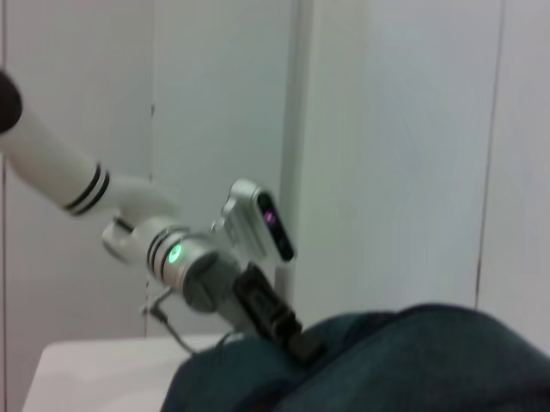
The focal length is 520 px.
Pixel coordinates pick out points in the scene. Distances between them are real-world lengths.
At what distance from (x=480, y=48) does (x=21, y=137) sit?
0.537m

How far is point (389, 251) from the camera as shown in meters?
0.907

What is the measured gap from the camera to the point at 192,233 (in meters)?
0.471

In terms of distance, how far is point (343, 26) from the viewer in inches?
42.19

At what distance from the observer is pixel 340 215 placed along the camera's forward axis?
1100mm

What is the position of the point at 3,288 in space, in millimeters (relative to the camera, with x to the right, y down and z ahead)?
(-846, 248, 1601)

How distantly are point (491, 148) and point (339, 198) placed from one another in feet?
1.553

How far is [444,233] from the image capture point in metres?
0.755

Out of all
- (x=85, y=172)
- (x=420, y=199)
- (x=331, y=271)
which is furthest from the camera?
(x=331, y=271)

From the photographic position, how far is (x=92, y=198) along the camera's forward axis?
51.0 cm

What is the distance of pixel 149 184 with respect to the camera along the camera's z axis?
54.9cm

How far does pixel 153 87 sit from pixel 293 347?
49.83 inches

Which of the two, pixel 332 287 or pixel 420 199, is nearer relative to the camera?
pixel 420 199

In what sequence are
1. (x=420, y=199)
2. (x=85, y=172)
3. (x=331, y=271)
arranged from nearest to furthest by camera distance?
1. (x=85, y=172)
2. (x=420, y=199)
3. (x=331, y=271)

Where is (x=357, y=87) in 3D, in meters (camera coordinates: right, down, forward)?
(0.150, -0.232, 1.009)

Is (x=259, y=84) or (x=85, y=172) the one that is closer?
(x=85, y=172)

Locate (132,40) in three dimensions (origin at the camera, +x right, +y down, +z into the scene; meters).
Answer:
(-0.402, -0.454, 1.424)

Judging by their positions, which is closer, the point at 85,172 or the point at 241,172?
the point at 85,172

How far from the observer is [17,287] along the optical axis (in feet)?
5.277

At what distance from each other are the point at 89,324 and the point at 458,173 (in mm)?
1349

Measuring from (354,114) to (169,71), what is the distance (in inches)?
24.53

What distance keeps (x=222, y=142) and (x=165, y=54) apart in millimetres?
275

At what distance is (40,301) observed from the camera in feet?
5.351
